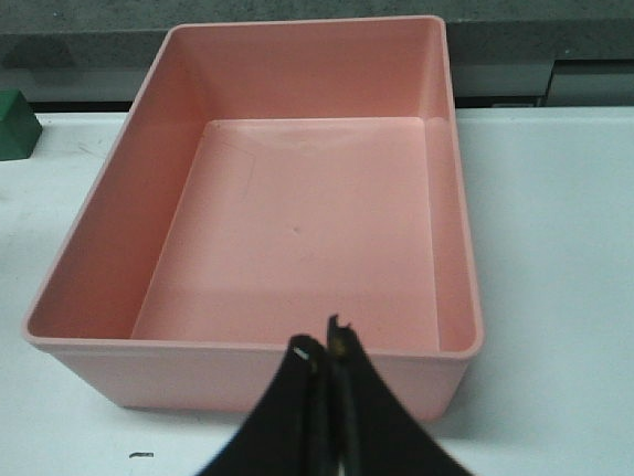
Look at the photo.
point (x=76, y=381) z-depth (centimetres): 37.9
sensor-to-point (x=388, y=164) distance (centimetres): 48.9
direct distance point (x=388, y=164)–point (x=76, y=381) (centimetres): 30.4
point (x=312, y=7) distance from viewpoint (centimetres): 50.1
